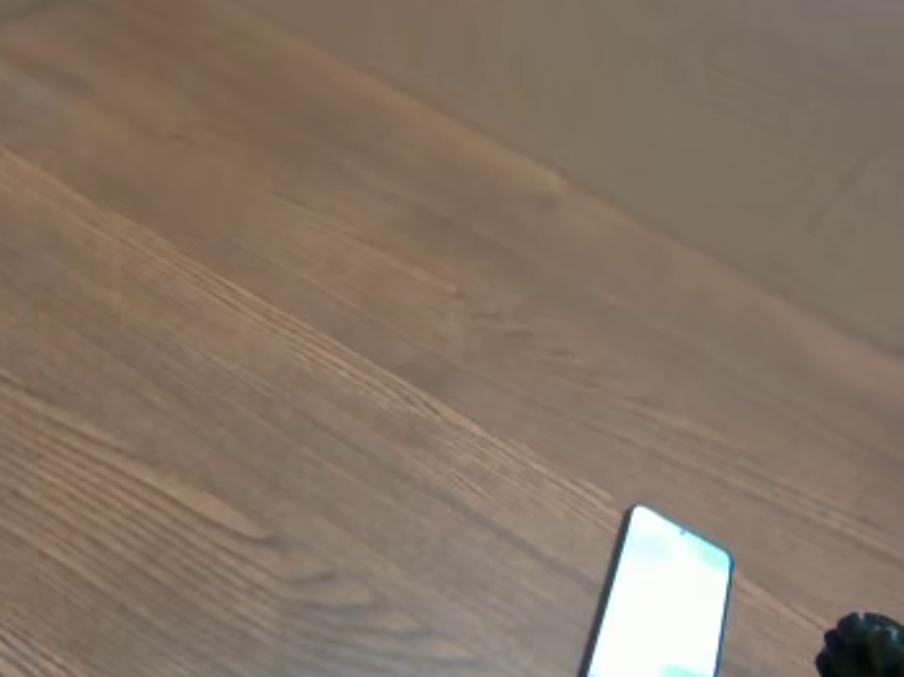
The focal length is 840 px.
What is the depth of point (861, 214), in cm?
75.9
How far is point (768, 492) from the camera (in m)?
0.624
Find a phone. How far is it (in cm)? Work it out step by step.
Position in the image: (658, 639)
Edges: (597, 619), (719, 649)
Size in pixels = sqrt((719 - 597)^2 + (649 - 619)^2) = 126 px
Real size: about 7.9 cm
Depth = focal length * real size / size in pixels = 840 * 7.9 / 126 = 52.7 cm
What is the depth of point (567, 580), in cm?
51.6
